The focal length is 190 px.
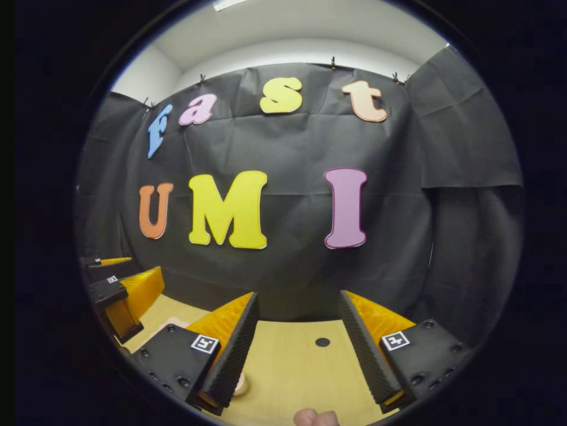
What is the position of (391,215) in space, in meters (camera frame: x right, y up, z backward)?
(0.459, 0.000, -0.741)

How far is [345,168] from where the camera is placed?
2.441 feet

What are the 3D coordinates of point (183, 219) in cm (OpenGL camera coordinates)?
(-45.5, -2.1, -80.1)

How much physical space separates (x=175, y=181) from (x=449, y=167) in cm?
124.7

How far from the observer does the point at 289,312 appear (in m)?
0.766

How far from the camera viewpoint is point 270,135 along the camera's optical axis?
30.31 inches

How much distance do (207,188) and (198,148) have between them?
225 millimetres

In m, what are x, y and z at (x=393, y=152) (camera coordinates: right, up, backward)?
(0.479, 0.321, -0.734)

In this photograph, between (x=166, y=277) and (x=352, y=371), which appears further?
(x=166, y=277)

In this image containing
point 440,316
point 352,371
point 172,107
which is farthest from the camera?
point 172,107

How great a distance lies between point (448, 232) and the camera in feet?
2.127

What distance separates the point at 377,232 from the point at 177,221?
0.885m

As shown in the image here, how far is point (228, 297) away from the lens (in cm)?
77.7

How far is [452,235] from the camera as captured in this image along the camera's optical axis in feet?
2.044

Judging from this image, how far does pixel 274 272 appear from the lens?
0.758 meters

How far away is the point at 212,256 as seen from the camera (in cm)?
77.8

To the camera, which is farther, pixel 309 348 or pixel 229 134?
pixel 229 134

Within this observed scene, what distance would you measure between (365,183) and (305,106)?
477 mm

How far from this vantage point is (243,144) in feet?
2.544

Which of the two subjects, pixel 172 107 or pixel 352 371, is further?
pixel 172 107

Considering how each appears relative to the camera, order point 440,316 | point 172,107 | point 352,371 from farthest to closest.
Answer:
point 172,107 → point 440,316 → point 352,371

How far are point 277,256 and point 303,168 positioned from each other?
411 mm

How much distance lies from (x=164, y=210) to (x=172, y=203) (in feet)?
0.204
